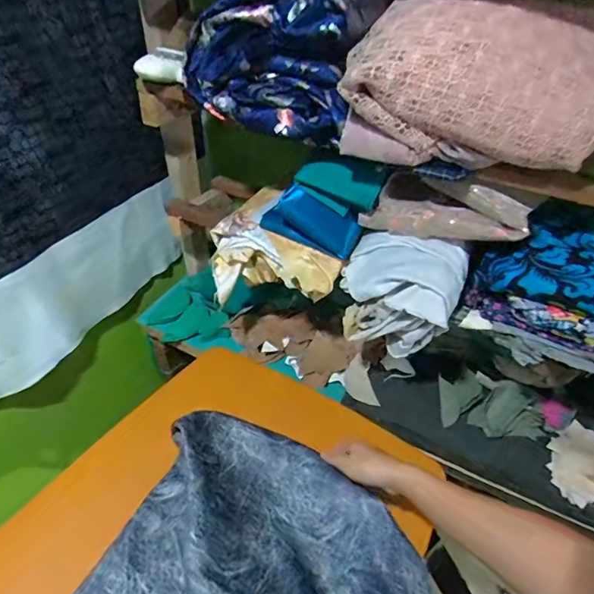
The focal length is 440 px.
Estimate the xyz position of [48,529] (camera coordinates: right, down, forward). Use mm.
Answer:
(-379, 355, 678)

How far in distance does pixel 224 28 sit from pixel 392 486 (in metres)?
0.639

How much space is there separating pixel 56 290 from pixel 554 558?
868 mm

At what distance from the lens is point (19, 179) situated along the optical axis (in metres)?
0.717

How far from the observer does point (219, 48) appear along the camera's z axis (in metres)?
0.623

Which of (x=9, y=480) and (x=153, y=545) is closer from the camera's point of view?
(x=153, y=545)

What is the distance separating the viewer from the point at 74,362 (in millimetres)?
1043

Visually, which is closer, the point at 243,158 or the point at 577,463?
the point at 577,463

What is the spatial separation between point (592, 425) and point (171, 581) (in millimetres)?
791

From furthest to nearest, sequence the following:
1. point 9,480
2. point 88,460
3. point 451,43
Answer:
point 9,480, point 88,460, point 451,43

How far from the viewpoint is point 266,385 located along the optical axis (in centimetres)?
78.3

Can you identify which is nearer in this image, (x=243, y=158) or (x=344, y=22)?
(x=344, y=22)

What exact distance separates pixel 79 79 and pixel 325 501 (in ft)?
2.573

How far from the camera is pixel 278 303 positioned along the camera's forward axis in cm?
106.1

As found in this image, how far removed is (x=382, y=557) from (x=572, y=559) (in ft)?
0.749

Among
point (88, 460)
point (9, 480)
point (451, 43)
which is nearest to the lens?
point (451, 43)

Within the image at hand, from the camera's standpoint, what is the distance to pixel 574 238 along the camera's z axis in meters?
0.639

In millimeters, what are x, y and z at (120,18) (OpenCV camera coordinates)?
(-310, -488, 762)

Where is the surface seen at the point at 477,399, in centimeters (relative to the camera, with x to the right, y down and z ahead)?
(35.9, 20.3, 87.3)

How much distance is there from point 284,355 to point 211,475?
0.390 metres

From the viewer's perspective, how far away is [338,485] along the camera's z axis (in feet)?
1.931

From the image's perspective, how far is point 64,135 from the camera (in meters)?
0.759

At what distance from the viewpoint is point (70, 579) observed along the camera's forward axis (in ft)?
2.169
